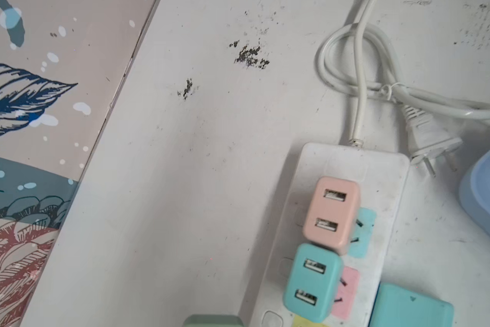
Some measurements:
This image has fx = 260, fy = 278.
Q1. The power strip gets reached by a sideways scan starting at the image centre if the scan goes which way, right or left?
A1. right

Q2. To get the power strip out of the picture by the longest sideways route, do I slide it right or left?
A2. left

